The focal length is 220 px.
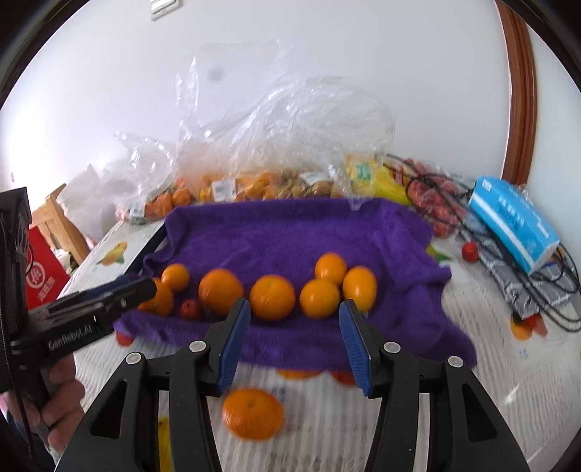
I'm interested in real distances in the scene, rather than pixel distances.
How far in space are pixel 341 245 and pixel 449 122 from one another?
384mm

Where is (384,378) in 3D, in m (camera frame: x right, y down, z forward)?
(0.030, 0.044, 0.061)

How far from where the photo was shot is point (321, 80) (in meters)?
0.156

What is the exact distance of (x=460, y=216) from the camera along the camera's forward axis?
0.251m

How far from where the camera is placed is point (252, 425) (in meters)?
0.105

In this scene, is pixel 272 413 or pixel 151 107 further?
pixel 151 107

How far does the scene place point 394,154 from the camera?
409 mm

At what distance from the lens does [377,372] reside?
0.209 ft

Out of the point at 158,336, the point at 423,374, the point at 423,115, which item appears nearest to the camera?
the point at 423,374

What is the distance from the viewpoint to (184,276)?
227 mm

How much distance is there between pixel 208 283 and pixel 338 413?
0.154 meters

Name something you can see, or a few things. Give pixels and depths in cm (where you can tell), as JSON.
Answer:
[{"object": "blue packet", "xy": [512, 222]}, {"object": "purple towel", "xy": [290, 232], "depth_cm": 30.0}, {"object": "small red fruit", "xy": [191, 309], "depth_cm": 19.0}]

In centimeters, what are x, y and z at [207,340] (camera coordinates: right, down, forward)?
(-3.5, 3.7, 7.8)

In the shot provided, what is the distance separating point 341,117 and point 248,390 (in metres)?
0.311

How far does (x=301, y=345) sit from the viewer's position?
0.148 metres

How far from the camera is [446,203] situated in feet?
0.886

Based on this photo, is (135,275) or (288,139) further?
(288,139)

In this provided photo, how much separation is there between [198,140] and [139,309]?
0.183 metres
